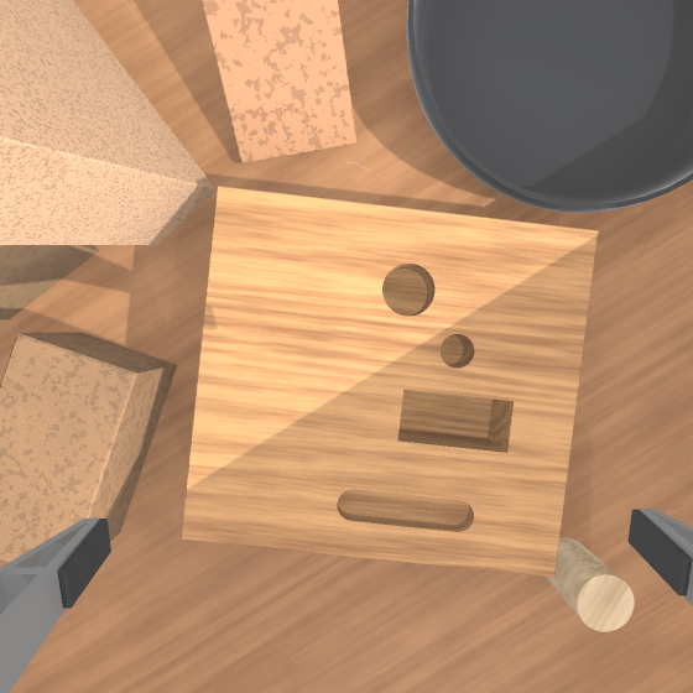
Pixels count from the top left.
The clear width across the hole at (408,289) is 20 mm.
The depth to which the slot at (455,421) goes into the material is 27 mm.
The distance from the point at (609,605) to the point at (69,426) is 217 mm.
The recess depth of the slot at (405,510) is 7 mm.
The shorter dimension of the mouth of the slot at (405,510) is 13 mm.
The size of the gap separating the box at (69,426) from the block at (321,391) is 18 mm.
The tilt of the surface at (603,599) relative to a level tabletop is 0°.
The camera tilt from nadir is 2°.
